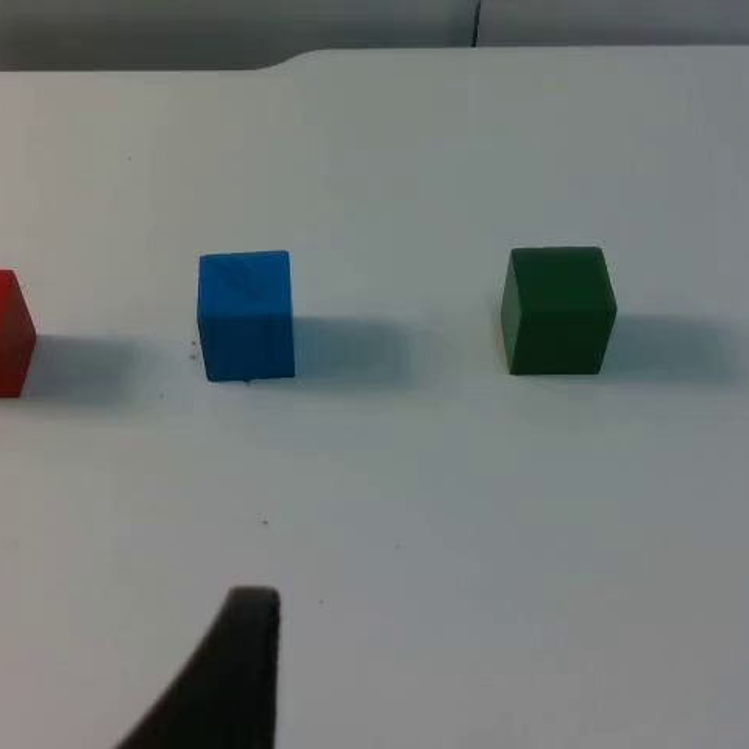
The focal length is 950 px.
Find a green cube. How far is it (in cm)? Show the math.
Location: (557, 308)
Opposite edges: (559, 247), (559, 373)
Span in pixels = 373 - 247 = 126 px
True span ≈ 6.9 cm
Depth = focal length * true span / span in pixels = 950 * 6.9 / 126 = 52.0 cm
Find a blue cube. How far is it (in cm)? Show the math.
Location: (247, 314)
Opposite edges: (242, 253), (247, 381)
Span in pixels = sqrt((247 - 242)^2 + (381 - 253)^2) = 128 px
True span ≈ 7.0 cm
Depth = focal length * true span / span in pixels = 950 * 7.0 / 128 = 52.0 cm
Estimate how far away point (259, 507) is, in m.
0.47
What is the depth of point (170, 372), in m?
0.54
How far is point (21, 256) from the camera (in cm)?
60.7
